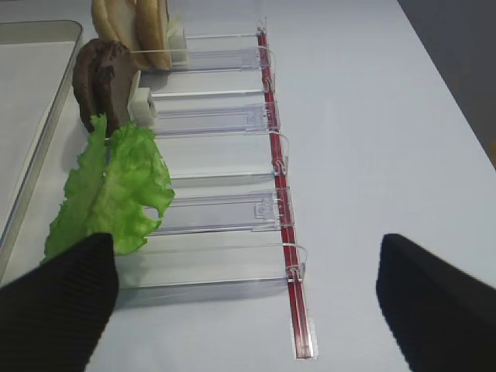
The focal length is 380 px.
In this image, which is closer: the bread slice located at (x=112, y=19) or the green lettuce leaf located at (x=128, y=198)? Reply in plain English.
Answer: That's the green lettuce leaf.
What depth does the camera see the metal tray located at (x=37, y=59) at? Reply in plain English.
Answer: Roughly 47.0 cm.
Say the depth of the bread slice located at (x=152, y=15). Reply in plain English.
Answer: Estimated at 37.9 cm.
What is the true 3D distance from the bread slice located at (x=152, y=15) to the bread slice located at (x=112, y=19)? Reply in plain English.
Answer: Approximately 4.1 cm.
